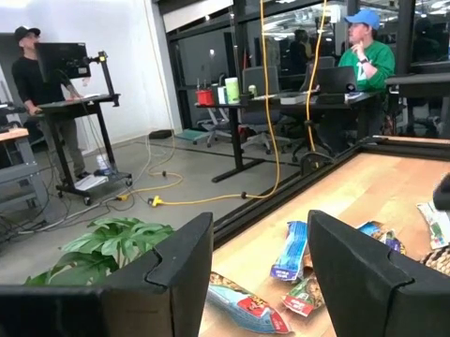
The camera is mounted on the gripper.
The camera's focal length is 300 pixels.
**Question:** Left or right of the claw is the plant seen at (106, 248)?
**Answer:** left

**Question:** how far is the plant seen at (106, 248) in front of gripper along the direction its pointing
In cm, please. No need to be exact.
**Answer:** 14 cm

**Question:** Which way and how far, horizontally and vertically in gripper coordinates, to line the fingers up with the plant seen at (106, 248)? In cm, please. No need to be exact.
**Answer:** 13 cm left; 11 cm down

